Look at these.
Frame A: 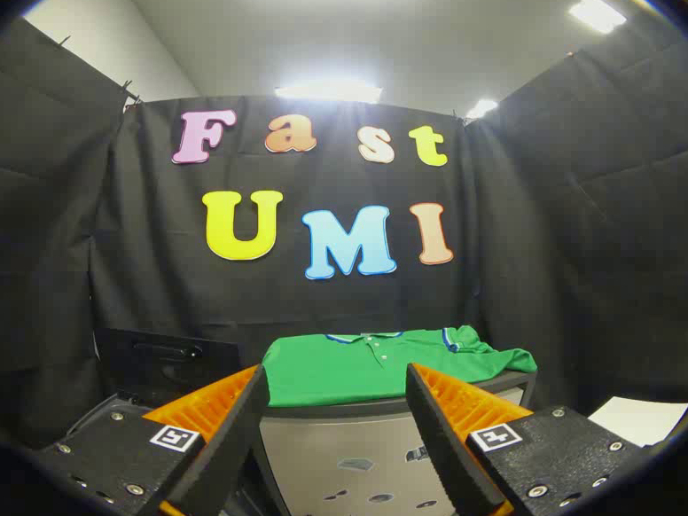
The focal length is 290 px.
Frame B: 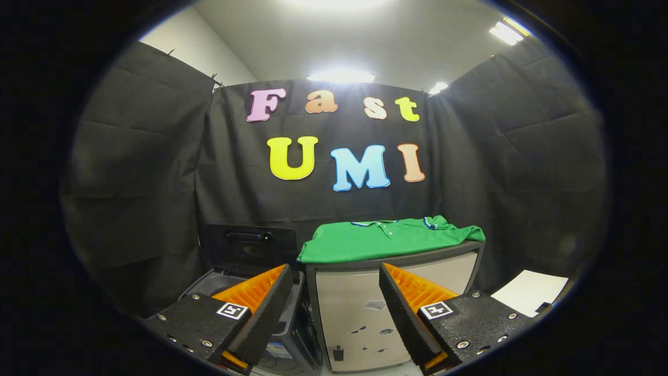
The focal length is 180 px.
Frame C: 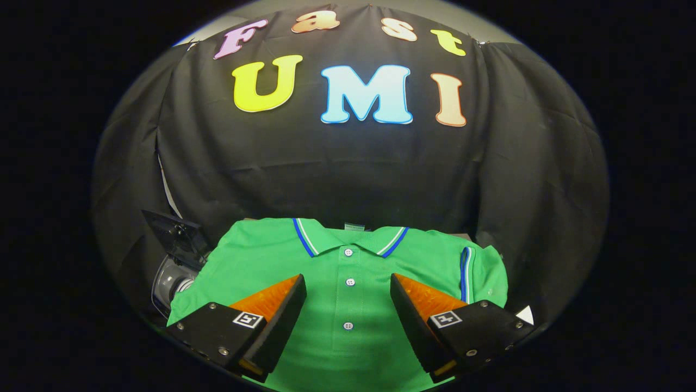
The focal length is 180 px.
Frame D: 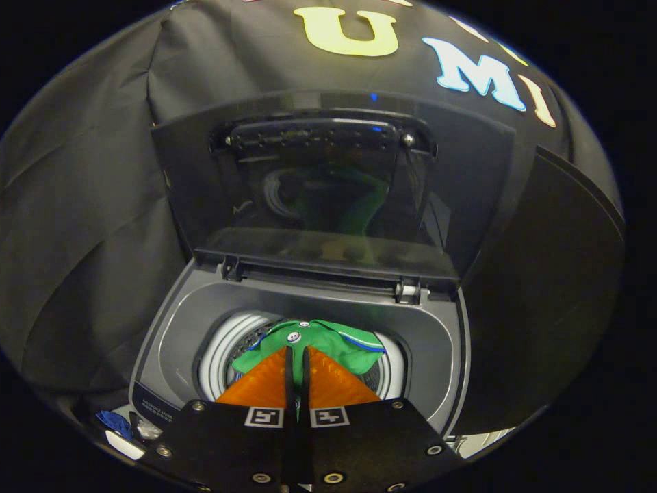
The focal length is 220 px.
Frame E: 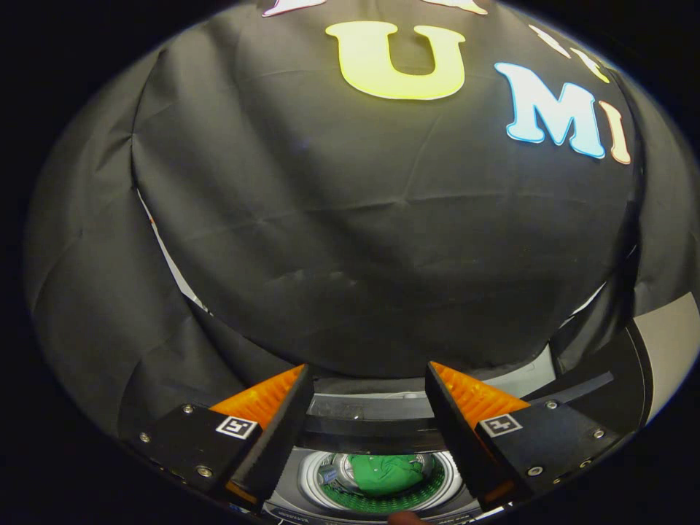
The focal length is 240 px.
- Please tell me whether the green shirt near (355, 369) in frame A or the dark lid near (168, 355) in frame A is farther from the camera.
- The dark lid.
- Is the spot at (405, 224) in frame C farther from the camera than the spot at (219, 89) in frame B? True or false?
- False.
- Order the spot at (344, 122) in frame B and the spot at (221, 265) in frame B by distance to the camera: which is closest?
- The spot at (221, 265) in frame B.
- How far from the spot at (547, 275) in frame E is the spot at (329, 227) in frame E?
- 70.9cm.
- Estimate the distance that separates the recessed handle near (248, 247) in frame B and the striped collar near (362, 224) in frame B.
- 39.0cm.
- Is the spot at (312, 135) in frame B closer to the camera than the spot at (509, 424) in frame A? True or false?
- False.
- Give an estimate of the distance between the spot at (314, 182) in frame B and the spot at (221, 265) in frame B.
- 75.5cm.
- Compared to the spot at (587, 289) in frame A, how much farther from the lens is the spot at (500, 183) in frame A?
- 39.9cm.
